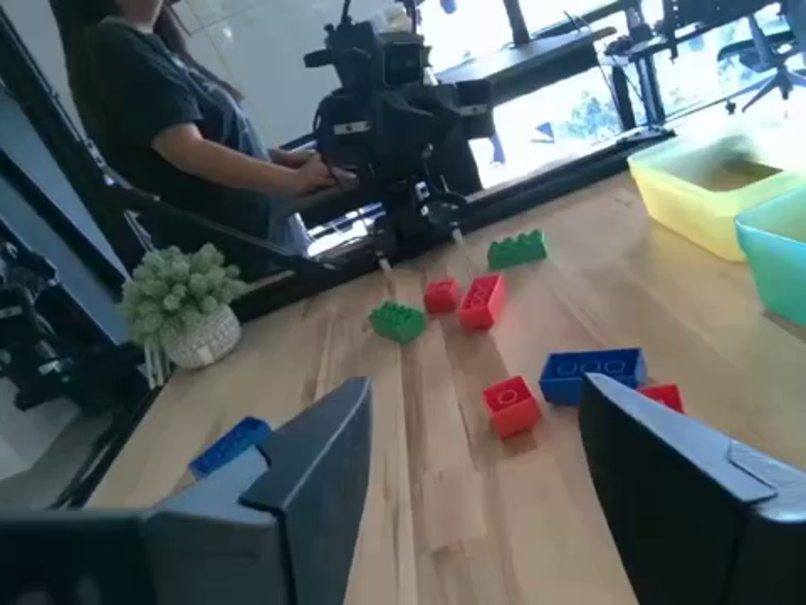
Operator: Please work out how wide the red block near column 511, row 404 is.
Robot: Roughly 3.2 cm.
